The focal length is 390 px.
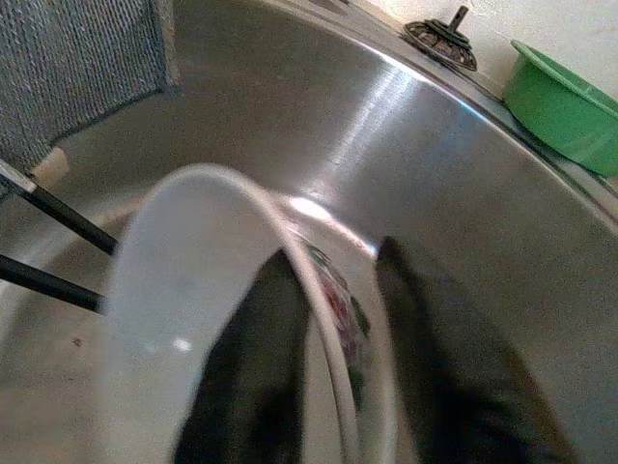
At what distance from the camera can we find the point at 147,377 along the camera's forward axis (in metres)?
0.157

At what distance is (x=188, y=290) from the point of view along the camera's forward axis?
0.503ft

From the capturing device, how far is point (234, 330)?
0.067 meters

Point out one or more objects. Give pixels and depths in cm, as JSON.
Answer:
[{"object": "bowl", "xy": [192, 290], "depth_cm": 15.3}]

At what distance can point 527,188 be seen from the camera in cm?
29.8

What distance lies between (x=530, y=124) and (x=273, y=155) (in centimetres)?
20.8

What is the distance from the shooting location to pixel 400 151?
0.335 metres

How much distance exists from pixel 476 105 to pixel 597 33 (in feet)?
0.496

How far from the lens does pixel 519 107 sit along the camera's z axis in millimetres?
314

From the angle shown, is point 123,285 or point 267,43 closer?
point 123,285

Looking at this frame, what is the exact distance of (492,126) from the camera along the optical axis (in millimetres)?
308

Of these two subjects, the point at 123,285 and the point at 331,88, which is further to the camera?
the point at 331,88

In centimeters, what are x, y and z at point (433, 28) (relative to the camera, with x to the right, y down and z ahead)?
(11.0, -17.5, 34.4)

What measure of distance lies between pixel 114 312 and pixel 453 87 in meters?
0.293

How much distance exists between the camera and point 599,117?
276 millimetres

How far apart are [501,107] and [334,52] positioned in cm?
14.4

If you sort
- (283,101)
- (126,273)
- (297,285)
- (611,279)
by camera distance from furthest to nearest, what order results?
(283,101), (611,279), (126,273), (297,285)

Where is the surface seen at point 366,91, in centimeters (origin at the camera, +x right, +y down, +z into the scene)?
(4.7, -11.0, 31.9)
